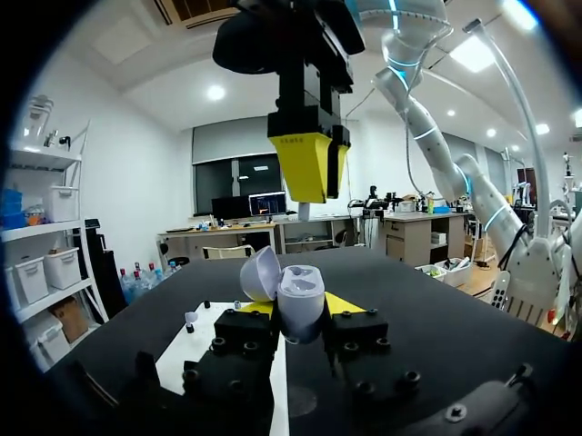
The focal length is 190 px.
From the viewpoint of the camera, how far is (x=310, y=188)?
0.094 meters

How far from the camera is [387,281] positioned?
0.367 metres

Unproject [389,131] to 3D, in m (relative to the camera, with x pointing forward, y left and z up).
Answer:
(2.679, -1.494, 1.509)

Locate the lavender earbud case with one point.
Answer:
[299,291]

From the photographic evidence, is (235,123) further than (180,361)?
Yes

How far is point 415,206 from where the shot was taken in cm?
230.3

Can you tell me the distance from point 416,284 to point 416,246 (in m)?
1.566

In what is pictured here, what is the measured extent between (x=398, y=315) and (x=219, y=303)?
307 millimetres

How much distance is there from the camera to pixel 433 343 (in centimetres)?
15.3

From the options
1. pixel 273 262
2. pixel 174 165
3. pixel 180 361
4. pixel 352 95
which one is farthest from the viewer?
pixel 174 165

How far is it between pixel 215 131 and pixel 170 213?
1530mm

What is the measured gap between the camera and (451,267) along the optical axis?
131.6 centimetres

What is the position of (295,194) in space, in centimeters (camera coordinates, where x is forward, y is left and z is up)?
(10.1, 0.2, 1.4)

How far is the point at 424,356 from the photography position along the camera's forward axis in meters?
0.140

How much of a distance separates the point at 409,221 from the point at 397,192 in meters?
1.342

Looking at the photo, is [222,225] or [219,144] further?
[219,144]

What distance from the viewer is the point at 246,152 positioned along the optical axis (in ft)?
9.030

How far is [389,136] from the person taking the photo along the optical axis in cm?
268.3
